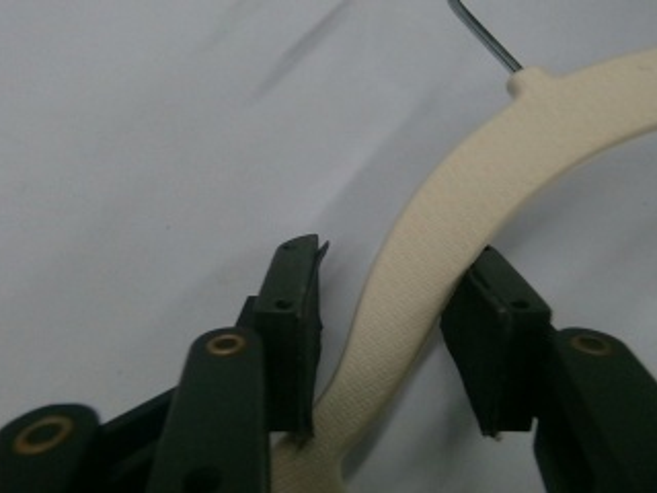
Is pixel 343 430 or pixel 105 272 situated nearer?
pixel 343 430

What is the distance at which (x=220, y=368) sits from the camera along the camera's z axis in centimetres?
6.5

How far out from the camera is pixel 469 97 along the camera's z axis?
0.137 metres

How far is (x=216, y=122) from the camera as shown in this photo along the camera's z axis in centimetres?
13.5

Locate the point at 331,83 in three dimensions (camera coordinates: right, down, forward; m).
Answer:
(0.001, -0.051, 0.140)

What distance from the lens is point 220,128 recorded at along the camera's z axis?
134 mm

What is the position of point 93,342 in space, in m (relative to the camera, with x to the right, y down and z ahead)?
(-0.058, 0.024, 0.111)

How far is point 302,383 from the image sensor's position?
7.6cm

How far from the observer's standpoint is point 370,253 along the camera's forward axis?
0.389ft

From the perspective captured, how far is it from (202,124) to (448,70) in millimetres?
79

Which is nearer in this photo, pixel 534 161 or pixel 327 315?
pixel 534 161

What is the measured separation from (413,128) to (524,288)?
0.072m

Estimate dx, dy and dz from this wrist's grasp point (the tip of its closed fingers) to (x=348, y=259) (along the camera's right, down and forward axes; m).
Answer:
(-0.007, -0.004, 0.005)

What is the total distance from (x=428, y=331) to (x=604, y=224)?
0.232 feet

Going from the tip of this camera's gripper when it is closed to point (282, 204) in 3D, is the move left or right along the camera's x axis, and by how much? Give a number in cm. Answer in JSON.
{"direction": "left", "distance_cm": 2.5}

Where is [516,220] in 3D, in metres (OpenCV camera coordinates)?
(0.052, -0.007, 0.122)

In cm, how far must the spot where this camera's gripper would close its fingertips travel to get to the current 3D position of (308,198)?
3.0

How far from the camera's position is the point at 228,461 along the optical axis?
50 millimetres

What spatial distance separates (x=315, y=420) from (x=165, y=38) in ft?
0.429

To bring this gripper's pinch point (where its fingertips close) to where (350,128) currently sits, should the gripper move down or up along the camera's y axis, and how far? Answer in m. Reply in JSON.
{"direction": "up", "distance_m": 0.043}

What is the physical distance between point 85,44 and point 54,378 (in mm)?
107

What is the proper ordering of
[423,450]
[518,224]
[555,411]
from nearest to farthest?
[555,411] → [423,450] → [518,224]

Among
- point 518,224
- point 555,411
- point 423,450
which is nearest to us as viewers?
point 555,411

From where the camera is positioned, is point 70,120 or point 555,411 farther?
point 70,120

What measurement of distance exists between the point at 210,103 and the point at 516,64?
98 millimetres

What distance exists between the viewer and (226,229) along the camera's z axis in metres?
0.122

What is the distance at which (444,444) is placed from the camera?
0.101 meters
